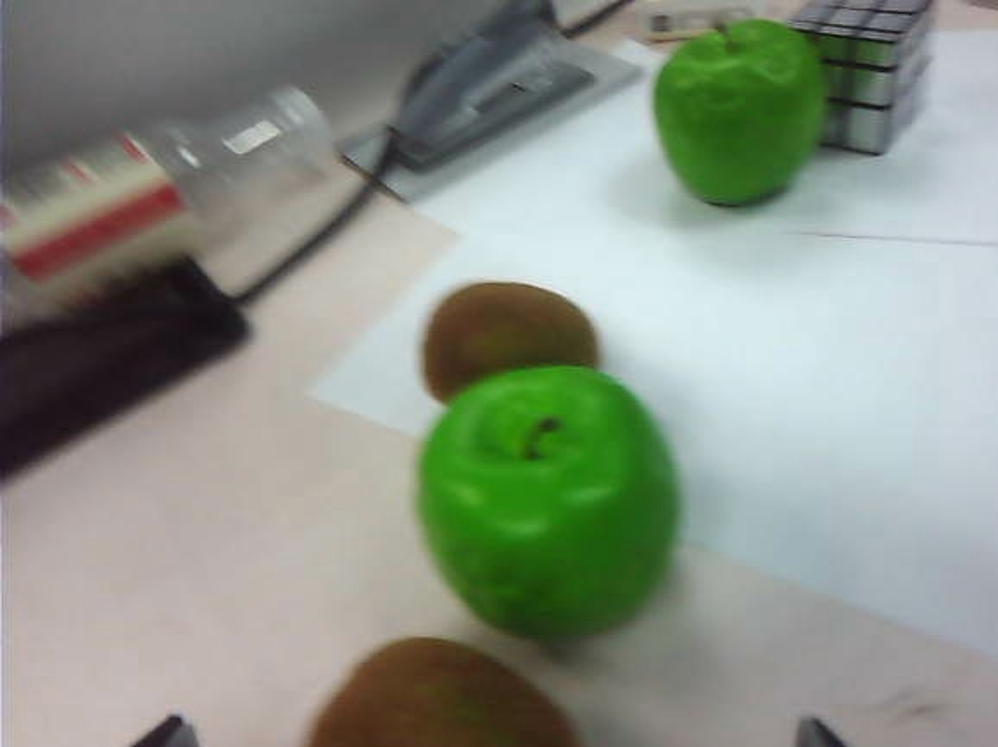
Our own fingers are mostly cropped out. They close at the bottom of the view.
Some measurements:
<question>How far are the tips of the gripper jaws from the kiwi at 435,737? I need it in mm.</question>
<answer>98 mm</answer>
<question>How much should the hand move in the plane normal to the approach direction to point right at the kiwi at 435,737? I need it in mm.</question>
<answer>22 mm left, then 75 mm down</answer>
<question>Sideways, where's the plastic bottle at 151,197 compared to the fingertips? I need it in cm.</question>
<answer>20.7 cm left</answer>
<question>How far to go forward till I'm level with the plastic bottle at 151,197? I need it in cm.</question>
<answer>34.0 cm</answer>
